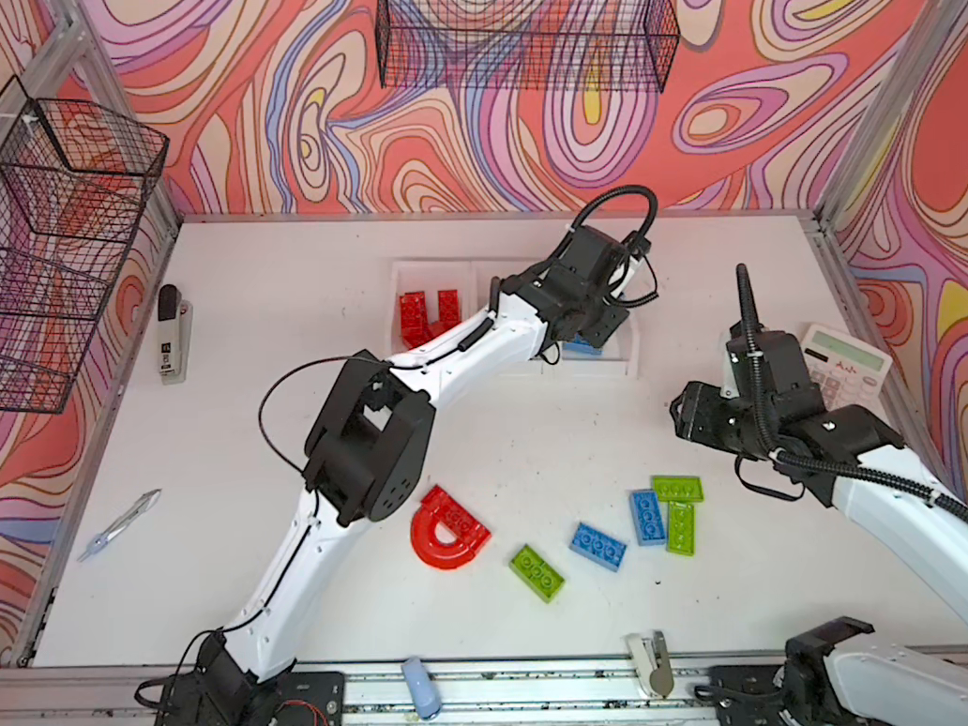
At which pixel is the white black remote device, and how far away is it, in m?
(174, 314), 1.042 m
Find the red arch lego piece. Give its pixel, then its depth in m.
(444, 536), 0.865 m
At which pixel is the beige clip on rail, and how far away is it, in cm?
(654, 673), 75.3 cm
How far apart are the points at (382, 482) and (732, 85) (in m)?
0.86
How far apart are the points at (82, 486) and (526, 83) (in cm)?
88.7
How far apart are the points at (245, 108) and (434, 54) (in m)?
0.32
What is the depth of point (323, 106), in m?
1.11
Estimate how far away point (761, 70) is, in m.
1.07
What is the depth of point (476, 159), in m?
1.20
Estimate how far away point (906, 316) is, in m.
1.06
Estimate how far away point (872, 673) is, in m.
0.59
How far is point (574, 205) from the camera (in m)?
1.28
